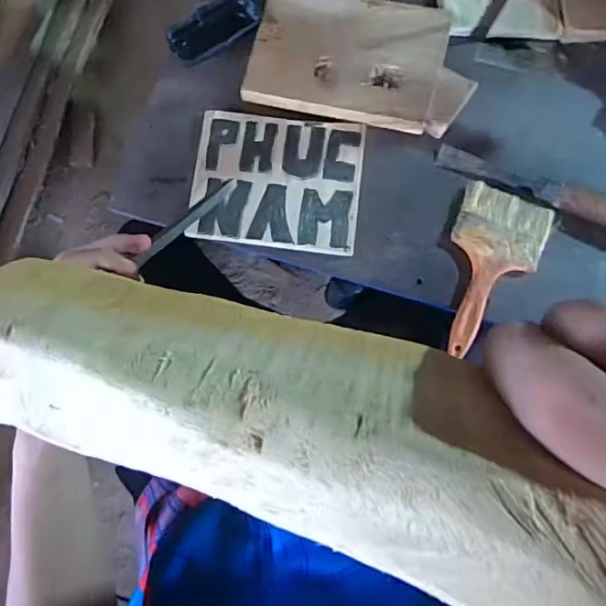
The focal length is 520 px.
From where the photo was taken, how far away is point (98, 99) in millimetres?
1300

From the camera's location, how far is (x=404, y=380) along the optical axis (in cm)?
13.5

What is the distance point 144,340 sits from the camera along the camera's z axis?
13.6 cm

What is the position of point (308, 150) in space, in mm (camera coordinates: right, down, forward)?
(5, -168, 564)

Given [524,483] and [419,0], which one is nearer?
[524,483]

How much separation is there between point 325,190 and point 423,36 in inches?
8.03

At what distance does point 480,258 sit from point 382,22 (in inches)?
11.12

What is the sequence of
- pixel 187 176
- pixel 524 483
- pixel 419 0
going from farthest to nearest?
pixel 419 0
pixel 187 176
pixel 524 483

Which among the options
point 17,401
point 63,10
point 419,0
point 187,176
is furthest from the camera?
point 63,10

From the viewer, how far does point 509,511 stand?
0.369 feet

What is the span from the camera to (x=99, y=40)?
4.200 feet

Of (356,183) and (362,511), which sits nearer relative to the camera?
(362,511)

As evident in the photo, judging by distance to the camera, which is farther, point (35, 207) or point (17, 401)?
point (35, 207)

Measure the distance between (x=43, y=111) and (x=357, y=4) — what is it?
3.081 feet

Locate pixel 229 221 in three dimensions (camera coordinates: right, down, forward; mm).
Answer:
(-80, -88, 545)

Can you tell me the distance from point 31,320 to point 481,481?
0.116 m

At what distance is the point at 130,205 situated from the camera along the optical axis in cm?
55.2

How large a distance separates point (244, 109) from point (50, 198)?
890 mm

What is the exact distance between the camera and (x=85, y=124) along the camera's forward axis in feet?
4.204

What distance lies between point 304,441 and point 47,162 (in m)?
1.329

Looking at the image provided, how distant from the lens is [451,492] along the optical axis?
0.113m

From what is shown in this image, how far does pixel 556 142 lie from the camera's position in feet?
1.975

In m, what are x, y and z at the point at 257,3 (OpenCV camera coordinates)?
(-0.053, -0.348, 0.579)
